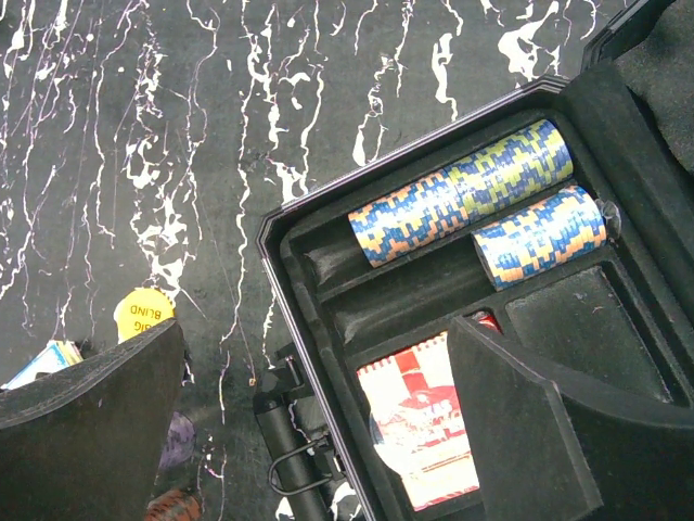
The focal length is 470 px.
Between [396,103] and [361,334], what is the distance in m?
0.170

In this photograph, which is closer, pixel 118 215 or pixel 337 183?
pixel 337 183

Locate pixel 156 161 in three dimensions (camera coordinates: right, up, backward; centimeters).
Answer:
(-15.7, 8.2, -38.1)

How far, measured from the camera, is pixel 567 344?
0.988ft

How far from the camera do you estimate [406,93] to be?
34.8 centimetres

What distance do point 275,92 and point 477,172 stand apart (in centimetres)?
17.6

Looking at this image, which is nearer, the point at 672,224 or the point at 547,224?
the point at 672,224

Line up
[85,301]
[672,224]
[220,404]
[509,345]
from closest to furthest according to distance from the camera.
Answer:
1. [509,345]
2. [672,224]
3. [220,404]
4. [85,301]

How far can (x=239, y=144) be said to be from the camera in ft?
1.208

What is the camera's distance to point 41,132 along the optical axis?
406 millimetres

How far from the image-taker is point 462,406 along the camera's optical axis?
0.136 meters

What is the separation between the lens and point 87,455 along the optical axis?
0.275 ft

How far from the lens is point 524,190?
0.939 feet

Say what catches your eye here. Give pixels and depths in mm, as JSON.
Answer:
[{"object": "red card deck", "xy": [418, 417], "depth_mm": 285}]

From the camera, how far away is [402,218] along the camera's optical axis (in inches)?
11.42

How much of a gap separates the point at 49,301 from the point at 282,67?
0.276 metres

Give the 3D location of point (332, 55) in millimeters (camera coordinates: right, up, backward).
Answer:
(-12, 157, -362)

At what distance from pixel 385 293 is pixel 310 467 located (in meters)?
0.127
